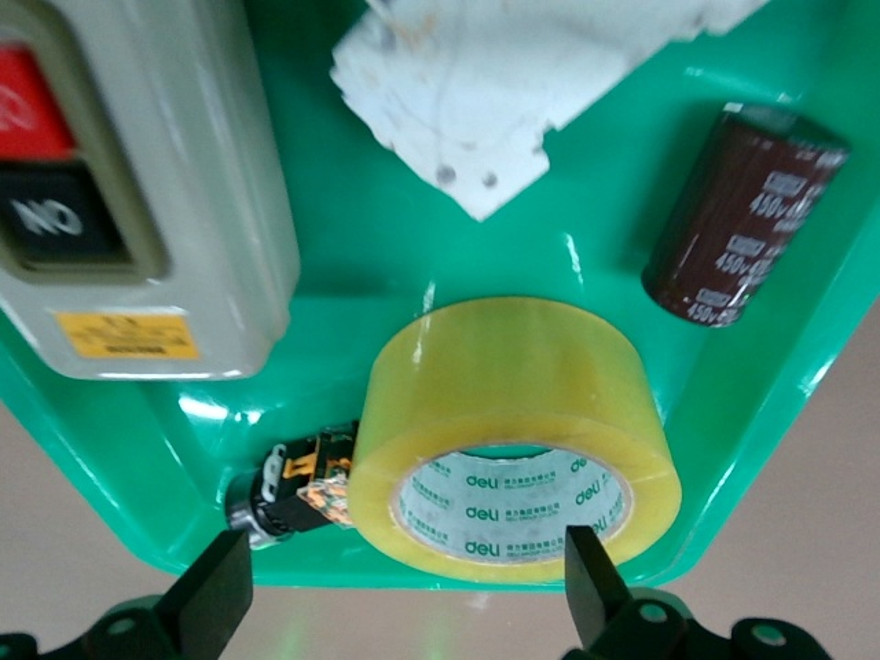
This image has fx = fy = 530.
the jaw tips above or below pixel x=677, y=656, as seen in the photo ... above
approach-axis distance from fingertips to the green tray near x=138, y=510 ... 6 centimeters
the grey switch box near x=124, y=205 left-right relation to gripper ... left
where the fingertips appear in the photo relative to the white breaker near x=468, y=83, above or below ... below
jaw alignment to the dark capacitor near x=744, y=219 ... right: 8 centimeters, up: 9 centimeters
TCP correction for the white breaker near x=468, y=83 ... right: 1 centimeter, up: 11 centimeters
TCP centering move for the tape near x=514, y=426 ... right: 3 centimeters, up: 4 centimeters
